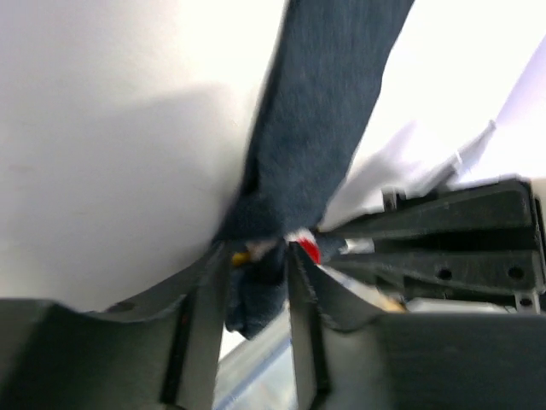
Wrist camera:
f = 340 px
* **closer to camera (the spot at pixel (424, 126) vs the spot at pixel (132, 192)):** The spot at pixel (132, 192).
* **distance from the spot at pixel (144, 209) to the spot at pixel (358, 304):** 7.2 cm.
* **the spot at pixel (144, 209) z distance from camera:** 10.8 cm.
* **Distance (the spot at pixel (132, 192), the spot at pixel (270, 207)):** 6.3 cm.
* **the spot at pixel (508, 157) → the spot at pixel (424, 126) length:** 44.9 cm.
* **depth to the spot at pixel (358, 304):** 8.0 cm.
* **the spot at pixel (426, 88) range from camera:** 24.5 cm.
